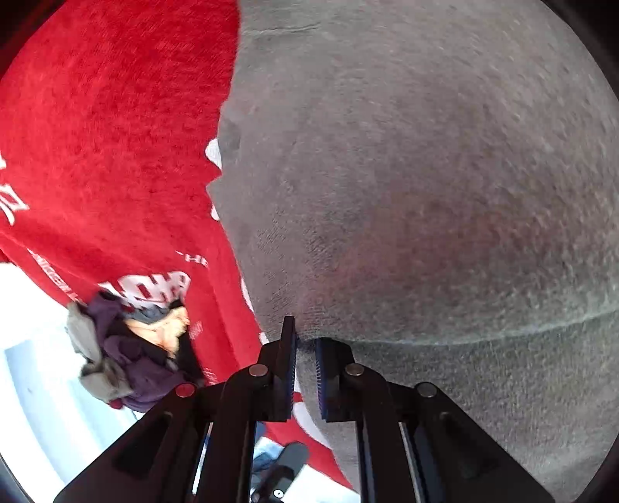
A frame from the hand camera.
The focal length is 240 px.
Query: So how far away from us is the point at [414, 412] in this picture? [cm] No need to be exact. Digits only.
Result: 6
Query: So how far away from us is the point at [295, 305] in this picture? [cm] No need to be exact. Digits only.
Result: 13
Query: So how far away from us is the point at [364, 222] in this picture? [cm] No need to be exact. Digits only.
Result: 10
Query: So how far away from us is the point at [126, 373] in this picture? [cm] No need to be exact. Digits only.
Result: 56
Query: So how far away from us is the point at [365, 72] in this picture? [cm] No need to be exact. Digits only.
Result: 8
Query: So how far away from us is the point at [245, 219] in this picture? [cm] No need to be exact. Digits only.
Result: 17
